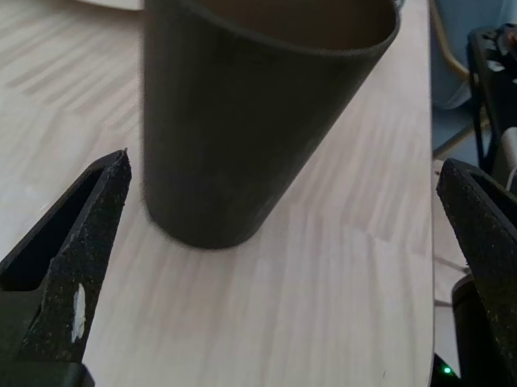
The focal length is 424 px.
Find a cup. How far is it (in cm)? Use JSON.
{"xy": [247, 100], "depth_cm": 12.4}
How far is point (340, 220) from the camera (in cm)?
23.5
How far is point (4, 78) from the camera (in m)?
0.240
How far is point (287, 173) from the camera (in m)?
0.163
